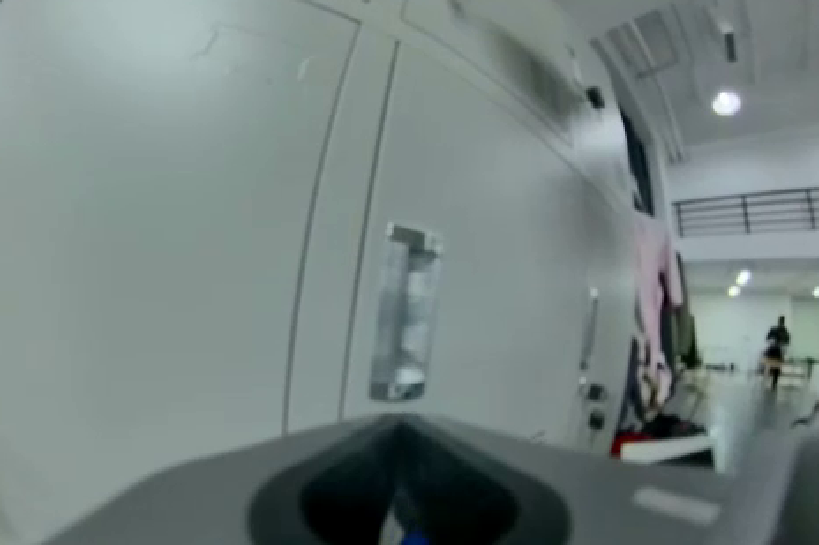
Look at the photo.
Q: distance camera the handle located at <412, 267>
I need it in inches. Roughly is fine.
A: 6 in
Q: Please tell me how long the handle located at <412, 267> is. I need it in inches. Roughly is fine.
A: 4 in
